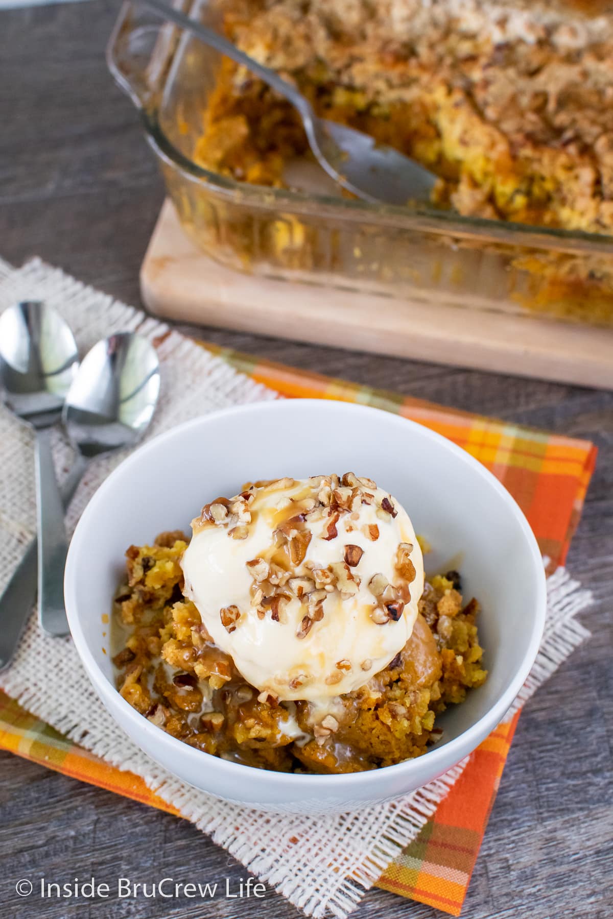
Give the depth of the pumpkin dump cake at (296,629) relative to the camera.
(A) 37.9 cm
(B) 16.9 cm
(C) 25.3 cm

(A) 37.9 cm

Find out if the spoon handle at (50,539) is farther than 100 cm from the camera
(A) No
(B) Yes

(A) No

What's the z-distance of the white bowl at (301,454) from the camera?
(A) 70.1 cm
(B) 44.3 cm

(B) 44.3 cm

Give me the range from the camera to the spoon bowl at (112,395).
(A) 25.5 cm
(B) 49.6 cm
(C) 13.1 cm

(B) 49.6 cm

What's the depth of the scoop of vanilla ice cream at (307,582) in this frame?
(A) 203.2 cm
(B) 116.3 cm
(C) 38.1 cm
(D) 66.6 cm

(C) 38.1 cm

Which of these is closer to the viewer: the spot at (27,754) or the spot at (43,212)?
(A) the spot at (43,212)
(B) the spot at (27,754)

(B) the spot at (27,754)

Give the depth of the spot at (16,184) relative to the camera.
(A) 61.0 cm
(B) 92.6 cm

(A) 61.0 cm

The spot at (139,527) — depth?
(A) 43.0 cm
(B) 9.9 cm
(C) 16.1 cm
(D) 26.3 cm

(A) 43.0 cm

